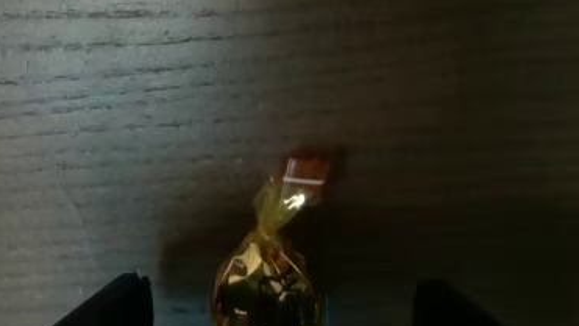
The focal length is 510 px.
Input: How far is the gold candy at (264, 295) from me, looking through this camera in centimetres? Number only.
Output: 8.7
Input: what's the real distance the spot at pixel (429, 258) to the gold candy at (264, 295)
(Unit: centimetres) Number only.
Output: 3.8
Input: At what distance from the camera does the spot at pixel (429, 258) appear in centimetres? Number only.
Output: 10.5
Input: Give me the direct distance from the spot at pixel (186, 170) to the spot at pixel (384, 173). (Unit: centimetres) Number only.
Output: 3.9
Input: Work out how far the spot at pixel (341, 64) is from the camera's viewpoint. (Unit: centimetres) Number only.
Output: 9.5
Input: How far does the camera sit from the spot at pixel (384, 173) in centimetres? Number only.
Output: 10.1
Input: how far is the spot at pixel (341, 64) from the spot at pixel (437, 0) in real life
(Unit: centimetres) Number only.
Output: 2.1
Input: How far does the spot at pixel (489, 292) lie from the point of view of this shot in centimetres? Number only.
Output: 10.7
